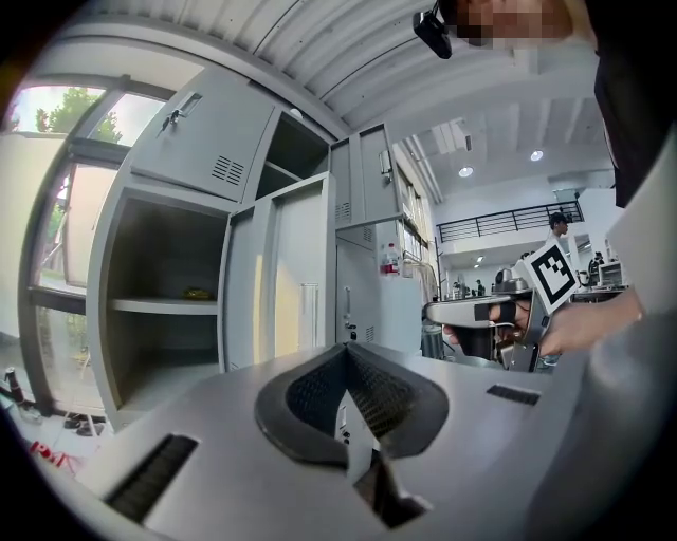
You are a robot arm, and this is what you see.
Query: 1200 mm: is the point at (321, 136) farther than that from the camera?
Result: no
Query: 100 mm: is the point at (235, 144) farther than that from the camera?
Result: yes
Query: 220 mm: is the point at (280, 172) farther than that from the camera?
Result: yes
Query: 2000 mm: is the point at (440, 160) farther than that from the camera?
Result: yes
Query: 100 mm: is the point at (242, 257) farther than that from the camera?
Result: yes
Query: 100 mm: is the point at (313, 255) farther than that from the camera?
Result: yes
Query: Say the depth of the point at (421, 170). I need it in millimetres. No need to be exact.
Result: 4731 mm
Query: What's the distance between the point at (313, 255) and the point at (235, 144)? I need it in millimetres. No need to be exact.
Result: 390 mm
